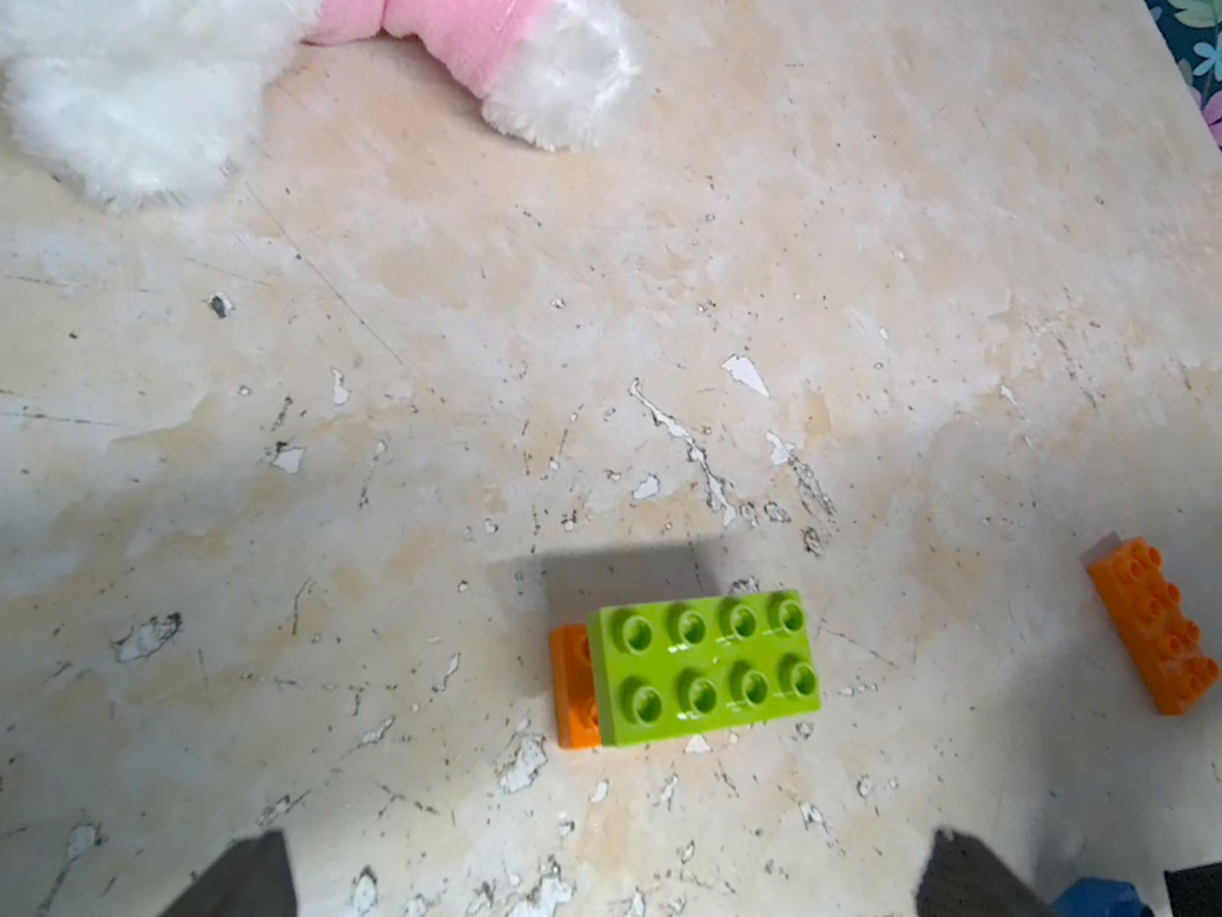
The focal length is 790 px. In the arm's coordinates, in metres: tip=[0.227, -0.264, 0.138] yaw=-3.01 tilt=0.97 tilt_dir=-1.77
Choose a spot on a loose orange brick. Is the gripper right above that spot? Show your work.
Loose orange brick: pixel (1151, 628)
Where the gripper would land: (407, 845)
Error right in the image ≈ 0.304 m
Error up in the image ≈ 0.073 m
Image right, in the arm's axes = (cos(yaw), sin(yaw)) = (cos(-3.01), sin(-3.01)) = (-0.991, -0.131)
Image up, in the arm's axes = (-sin(yaw), cos(yaw)) = (0.131, -0.991)
Move = error right · image right + error up · image up = 0.304 · (-0.991, -0.131) + 0.073 · (0.131, -0.991) = (-0.292, -0.112) m
Goal = tip + move = (0.227, -0.264) + (-0.292, -0.112) = (-0.065, -0.376) m
Distance to move = √((-0.292)² + (-0.112)²) = 0.313 m
Lined up (within 0.02 m)? 0.313 ≥ 0.02, so no
